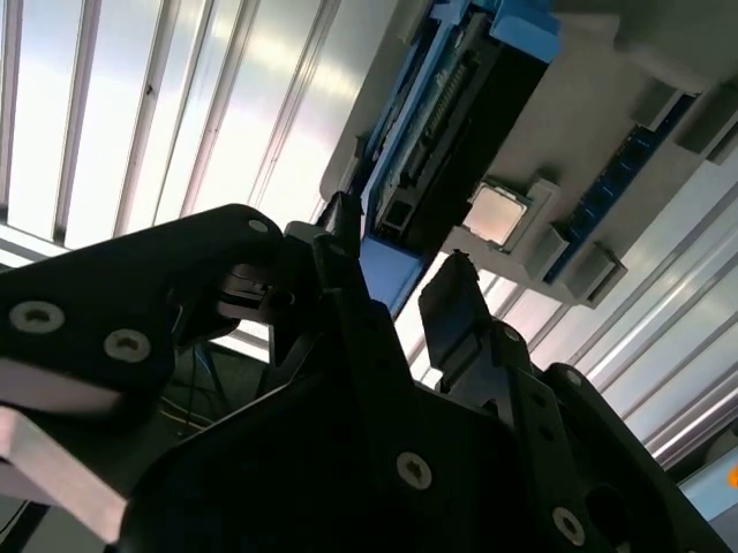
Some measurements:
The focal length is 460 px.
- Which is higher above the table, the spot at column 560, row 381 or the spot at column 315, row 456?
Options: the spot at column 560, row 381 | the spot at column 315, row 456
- the spot at column 315, row 456
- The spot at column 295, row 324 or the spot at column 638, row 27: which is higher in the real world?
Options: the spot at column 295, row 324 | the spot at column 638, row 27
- the spot at column 295, row 324
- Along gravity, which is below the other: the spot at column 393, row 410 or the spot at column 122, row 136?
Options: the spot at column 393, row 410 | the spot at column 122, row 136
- the spot at column 122, row 136
